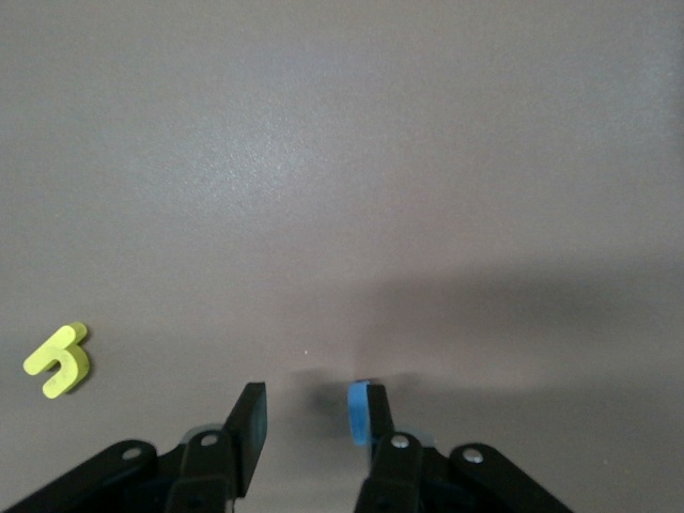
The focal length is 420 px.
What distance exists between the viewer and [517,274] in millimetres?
171

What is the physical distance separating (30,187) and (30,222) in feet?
0.056

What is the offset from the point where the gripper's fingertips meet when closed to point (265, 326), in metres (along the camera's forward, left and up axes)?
(0.023, 0.025, 0.029)

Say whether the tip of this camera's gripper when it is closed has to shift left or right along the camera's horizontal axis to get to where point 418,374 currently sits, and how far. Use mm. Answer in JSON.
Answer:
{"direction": "right", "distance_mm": 43}

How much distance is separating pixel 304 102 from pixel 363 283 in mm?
83

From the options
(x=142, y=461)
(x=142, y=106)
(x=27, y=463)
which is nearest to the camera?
(x=142, y=461)

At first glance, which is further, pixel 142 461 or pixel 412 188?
pixel 412 188

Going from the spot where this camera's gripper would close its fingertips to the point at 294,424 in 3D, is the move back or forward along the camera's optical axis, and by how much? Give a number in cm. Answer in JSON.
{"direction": "forward", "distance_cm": 2.5}

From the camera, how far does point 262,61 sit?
17.9cm

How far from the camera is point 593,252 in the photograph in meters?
0.166

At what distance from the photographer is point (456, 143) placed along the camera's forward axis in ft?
0.560

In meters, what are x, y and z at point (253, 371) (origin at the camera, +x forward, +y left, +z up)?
(0.189, 0.042, -0.052)

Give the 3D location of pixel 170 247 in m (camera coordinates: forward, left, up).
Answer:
(0.191, 0.081, 0.005)

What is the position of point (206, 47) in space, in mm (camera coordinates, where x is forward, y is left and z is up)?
(182, 61, 93)

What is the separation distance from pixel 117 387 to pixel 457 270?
17.0 cm

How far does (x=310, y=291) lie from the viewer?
18.3 centimetres

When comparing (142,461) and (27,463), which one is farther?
(27,463)

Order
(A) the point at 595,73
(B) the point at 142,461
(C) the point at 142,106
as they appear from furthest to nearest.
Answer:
(C) the point at 142,106 > (A) the point at 595,73 > (B) the point at 142,461

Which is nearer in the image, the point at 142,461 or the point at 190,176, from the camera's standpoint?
the point at 142,461

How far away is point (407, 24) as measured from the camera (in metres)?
0.170

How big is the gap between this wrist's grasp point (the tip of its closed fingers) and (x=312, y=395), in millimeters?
23

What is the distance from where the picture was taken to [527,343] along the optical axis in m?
0.172

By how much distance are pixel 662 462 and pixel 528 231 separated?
109mm

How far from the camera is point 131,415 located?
19.9 centimetres

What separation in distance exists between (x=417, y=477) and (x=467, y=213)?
107 mm

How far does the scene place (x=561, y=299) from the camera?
0.556 feet

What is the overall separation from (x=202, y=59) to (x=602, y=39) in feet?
0.543
